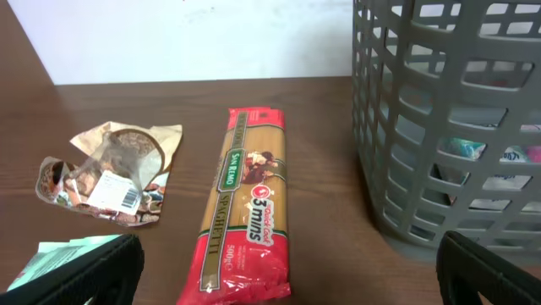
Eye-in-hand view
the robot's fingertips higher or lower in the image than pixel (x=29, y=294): higher
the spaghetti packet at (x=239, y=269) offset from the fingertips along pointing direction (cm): 8.9
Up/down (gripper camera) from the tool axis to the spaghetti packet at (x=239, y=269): down
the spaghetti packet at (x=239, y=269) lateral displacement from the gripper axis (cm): left 2.7
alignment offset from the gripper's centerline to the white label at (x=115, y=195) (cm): left 17.6, down 10.5
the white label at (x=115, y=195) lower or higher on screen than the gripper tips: higher
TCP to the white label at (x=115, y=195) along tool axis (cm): 18.3
